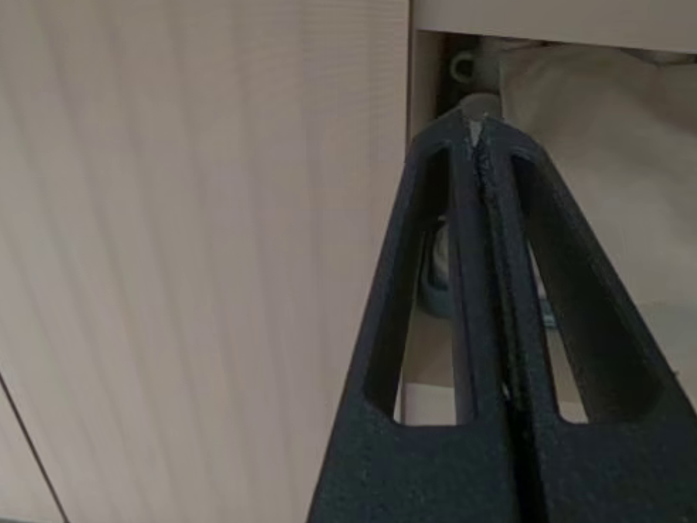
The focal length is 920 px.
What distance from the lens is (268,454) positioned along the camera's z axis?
0.975m

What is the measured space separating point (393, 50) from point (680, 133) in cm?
35.0

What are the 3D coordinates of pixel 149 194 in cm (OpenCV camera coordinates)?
(-15.4, -5.4, 73.0)

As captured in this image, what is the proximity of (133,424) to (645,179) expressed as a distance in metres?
0.565

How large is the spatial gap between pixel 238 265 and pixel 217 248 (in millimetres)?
23

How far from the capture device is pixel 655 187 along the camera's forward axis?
0.811m

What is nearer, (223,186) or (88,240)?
(223,186)

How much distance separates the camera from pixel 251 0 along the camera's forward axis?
58.5 cm

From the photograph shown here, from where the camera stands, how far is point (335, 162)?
67.2cm

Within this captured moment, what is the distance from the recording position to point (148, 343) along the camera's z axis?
2.862 feet

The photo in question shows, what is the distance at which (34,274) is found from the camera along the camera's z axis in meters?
0.828

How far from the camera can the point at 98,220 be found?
2.504 ft

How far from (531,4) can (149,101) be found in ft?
0.911

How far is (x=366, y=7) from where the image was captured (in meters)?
0.575

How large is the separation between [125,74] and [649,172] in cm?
45.8

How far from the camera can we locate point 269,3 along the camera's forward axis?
58.4 centimetres

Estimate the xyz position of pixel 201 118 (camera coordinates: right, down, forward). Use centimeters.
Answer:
(-10.4, -10.4, 66.5)

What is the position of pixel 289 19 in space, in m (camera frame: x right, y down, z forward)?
(-0.037, -0.157, 0.591)

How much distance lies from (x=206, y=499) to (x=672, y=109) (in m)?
0.652
